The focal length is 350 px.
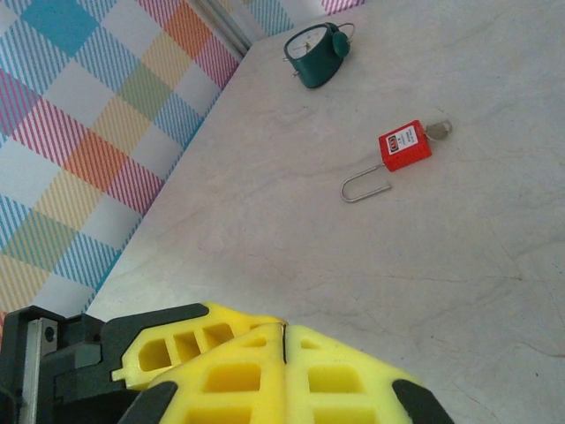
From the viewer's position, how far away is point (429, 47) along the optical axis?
0.44 metres

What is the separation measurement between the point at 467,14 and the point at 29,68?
667 millimetres

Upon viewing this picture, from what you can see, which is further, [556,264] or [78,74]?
[78,74]

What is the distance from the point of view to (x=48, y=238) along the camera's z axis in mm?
624

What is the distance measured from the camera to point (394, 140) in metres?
0.37

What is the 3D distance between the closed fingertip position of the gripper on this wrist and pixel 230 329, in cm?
5.1

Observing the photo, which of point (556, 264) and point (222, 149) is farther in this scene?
point (222, 149)

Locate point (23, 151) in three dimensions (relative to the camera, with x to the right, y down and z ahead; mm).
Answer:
(-433, -105, 583)

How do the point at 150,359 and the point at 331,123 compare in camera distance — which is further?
the point at 331,123

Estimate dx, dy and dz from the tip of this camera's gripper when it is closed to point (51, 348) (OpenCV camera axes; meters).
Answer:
(-0.090, 0.018, 0.041)

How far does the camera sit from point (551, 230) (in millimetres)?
255

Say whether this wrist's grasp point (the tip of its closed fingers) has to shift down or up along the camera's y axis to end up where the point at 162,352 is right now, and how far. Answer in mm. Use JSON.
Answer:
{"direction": "down", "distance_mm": 18}

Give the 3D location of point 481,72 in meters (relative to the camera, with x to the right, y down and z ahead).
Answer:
(0.217, -0.150, 0.367)

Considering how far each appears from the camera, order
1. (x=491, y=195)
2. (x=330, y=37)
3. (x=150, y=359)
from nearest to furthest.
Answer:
(x=150, y=359), (x=491, y=195), (x=330, y=37)

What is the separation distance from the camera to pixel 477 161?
31.9 cm

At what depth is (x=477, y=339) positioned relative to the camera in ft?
0.82

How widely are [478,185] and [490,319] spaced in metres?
0.12

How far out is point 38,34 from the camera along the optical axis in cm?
57.8

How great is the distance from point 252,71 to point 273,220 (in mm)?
416

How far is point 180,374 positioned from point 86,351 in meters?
0.08

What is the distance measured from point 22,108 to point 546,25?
0.73 metres

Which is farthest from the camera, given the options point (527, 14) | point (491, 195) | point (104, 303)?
point (104, 303)

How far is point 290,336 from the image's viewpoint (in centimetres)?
8.2

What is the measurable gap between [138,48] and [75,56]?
4.77 inches

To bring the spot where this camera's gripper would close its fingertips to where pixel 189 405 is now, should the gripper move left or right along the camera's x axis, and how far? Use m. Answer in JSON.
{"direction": "left", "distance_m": 0.016}

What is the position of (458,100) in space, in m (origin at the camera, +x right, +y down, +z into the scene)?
(0.192, -0.120, 0.367)

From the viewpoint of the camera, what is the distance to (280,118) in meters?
0.57
